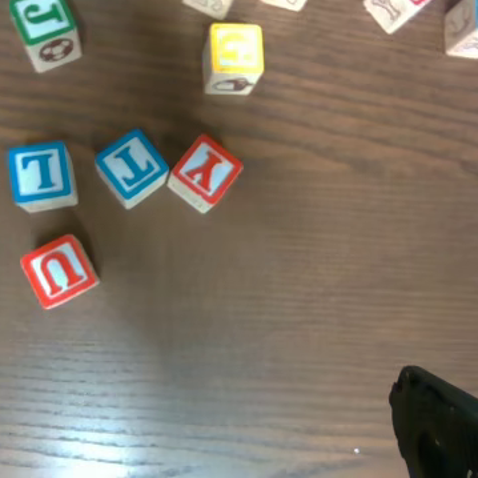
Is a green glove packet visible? No.
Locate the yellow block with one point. (235, 57)
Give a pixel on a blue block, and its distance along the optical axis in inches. (131, 167), 9.3 in
